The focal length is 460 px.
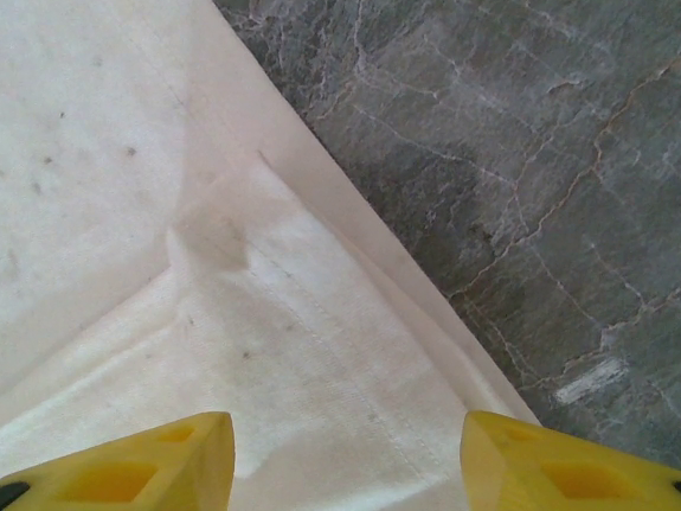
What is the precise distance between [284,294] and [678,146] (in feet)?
0.32

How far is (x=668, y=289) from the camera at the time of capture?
0.11 meters

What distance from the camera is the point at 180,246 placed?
121 mm

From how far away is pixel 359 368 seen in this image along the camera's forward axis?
0.12m

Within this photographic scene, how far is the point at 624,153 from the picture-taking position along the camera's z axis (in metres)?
0.10

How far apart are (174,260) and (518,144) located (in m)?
0.09

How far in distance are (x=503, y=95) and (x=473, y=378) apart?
6.8 centimetres

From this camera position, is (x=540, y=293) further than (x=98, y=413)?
No

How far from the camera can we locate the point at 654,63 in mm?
100

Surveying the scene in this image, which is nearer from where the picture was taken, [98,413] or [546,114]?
[546,114]

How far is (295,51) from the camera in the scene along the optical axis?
111mm

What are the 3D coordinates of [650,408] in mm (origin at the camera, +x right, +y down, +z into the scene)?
(75, 37, 110)

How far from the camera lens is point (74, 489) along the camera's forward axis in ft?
0.21

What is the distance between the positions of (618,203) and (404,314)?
56 mm

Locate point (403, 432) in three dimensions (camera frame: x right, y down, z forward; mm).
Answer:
(16, 45, 116)

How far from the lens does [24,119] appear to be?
124 mm

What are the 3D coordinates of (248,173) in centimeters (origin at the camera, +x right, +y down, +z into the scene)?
(-2.3, -2.0, 11.6)

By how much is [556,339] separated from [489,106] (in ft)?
0.19

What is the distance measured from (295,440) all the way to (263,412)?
0.01 m

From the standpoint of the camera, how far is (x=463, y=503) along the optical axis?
4.63 inches
